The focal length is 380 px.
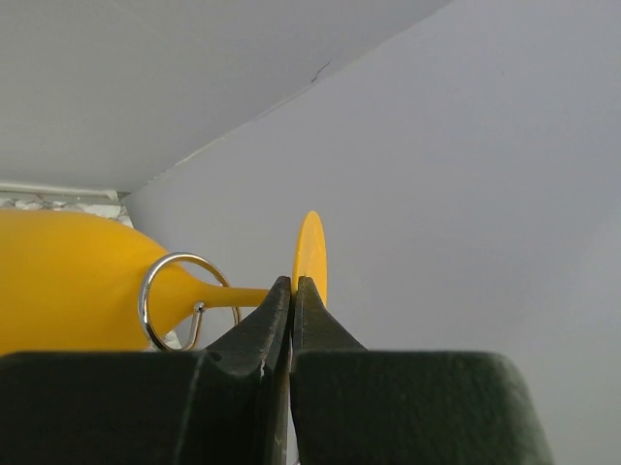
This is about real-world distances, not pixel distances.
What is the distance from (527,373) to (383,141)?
386 mm

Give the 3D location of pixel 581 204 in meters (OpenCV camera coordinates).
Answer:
(0.351, -0.042, 0.493)

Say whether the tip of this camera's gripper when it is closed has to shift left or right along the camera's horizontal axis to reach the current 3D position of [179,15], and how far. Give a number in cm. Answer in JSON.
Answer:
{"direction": "left", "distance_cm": 11.8}

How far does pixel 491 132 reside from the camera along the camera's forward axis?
0.524 m

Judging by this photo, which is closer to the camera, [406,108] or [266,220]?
[406,108]

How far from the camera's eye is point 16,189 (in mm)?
490

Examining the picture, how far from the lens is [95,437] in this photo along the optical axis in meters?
0.029

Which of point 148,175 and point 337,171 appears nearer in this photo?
point 337,171

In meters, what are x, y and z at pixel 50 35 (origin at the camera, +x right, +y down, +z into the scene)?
(-0.218, -0.168, 0.313)

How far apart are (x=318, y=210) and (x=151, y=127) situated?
26.9cm

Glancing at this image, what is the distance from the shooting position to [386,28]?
20.87 inches

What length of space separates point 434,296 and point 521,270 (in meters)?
0.123

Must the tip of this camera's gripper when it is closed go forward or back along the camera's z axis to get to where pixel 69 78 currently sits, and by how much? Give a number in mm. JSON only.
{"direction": "forward", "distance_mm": 219}

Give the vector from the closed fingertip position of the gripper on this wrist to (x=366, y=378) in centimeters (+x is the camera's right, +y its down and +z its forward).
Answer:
(1.1, -0.7, -11.7)

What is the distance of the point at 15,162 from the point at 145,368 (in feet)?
1.851

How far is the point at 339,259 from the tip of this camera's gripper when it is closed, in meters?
0.451

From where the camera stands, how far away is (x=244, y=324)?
3.79 inches

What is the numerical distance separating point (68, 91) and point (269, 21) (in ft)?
0.726

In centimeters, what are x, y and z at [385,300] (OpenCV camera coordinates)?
(10.9, 9.7, 57.9)

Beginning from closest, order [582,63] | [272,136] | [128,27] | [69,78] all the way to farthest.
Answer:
1. [128,27]
2. [69,78]
3. [582,63]
4. [272,136]

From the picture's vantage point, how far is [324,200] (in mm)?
600

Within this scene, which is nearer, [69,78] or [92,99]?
[69,78]

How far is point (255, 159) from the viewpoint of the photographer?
630mm

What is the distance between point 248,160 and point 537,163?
429 millimetres

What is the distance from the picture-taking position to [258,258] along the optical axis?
2.088 feet

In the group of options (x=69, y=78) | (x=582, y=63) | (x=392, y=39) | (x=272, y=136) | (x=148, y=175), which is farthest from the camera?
(x=148, y=175)

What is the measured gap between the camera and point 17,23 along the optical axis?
0.291m
